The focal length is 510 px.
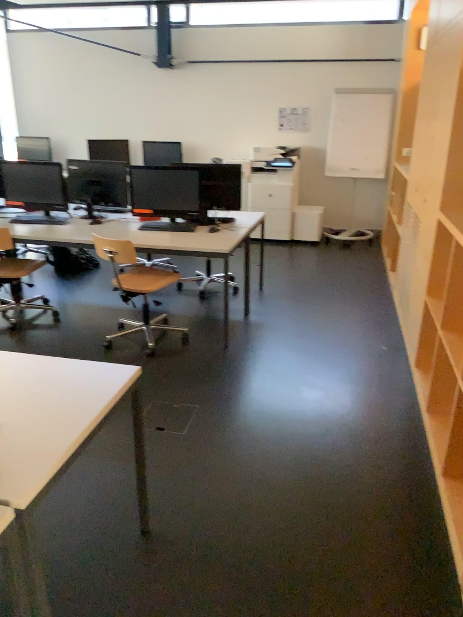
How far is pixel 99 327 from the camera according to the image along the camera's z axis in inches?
157

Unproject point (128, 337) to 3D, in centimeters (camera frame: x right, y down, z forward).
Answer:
(-72, 25, 362)

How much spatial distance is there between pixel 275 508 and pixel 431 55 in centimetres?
315

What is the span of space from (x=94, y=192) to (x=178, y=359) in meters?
1.88

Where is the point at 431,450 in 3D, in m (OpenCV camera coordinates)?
(1.00, 0.74, 2.54)

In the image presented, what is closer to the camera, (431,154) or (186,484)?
(186,484)

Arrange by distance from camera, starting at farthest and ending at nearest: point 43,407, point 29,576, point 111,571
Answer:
1. point 111,571
2. point 43,407
3. point 29,576

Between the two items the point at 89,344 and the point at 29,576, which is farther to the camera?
the point at 89,344

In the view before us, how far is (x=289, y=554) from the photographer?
6.40ft

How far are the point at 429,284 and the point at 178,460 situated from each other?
5.96 feet

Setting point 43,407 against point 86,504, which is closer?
point 43,407

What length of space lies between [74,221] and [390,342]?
257 cm

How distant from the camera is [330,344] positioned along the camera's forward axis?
3736mm

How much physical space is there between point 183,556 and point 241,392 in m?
1.25

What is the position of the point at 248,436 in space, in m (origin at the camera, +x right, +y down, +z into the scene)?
(0.09, 0.70, 2.68)

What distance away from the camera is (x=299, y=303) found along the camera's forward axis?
14.7ft

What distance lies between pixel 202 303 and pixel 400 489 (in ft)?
8.36

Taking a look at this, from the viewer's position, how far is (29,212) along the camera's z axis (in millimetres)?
4184

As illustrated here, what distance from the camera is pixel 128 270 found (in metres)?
3.66

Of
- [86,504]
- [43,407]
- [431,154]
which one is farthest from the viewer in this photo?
[431,154]

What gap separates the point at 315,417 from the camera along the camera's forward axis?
2.85 m

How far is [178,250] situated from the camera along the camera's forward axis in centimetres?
362

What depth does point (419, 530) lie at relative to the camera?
2.08 meters
